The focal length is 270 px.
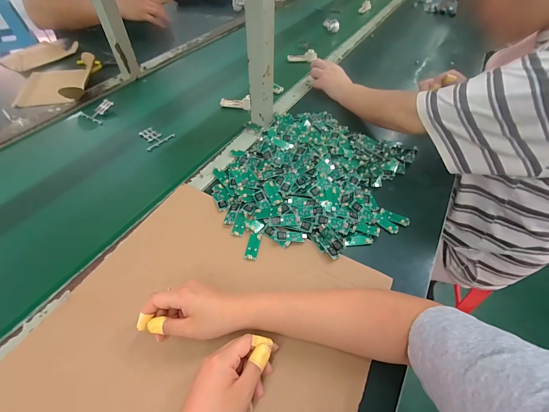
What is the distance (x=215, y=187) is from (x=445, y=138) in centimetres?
43.3

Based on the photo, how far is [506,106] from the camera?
422 millimetres

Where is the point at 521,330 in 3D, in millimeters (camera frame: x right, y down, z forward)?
(969, 489, 1071)

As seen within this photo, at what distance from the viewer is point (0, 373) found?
12.37 inches

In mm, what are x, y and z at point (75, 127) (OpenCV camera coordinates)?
(-459, -182, 631)

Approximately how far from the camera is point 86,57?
0.75 m

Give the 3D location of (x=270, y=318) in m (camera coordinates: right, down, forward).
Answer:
(-0.005, 0.136, 0.329)

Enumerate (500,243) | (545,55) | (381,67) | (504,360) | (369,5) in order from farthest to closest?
1. (369,5)
2. (381,67)
3. (500,243)
4. (545,55)
5. (504,360)

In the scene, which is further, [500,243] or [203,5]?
[203,5]

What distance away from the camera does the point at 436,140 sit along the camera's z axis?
0.52m

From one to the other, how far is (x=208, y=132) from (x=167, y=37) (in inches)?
24.73

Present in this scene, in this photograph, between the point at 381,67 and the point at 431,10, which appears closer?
the point at 381,67

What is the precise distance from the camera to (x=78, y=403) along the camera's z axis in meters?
0.30

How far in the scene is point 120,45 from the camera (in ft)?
2.30

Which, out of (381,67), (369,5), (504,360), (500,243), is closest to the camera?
(504,360)

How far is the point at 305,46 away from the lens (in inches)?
37.19

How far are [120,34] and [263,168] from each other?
53.9cm

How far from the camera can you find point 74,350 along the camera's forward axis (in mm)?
327

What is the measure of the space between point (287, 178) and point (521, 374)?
36.7 centimetres

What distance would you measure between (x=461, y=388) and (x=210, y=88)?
0.78m

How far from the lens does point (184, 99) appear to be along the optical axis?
0.73 meters

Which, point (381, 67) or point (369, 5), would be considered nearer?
point (381, 67)

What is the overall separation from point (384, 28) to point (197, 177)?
1.03 metres
